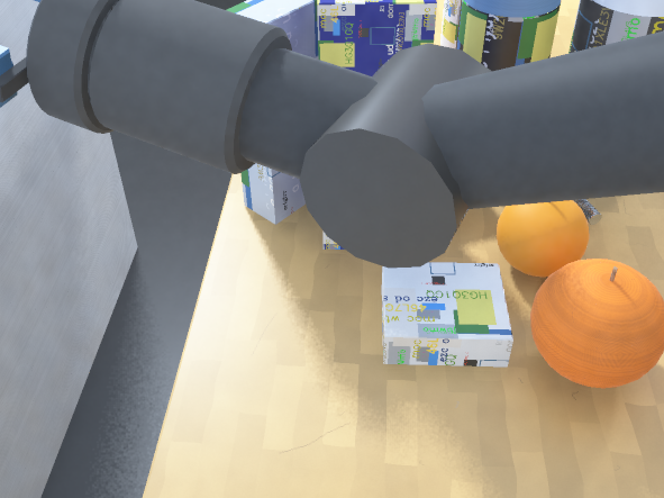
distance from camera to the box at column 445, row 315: 50.5 cm
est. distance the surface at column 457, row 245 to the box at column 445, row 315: 10.7 cm
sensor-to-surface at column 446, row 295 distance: 51.9 cm
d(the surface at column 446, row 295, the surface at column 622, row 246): 17.1 cm
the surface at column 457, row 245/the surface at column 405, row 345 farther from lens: The surface at column 457, row 245
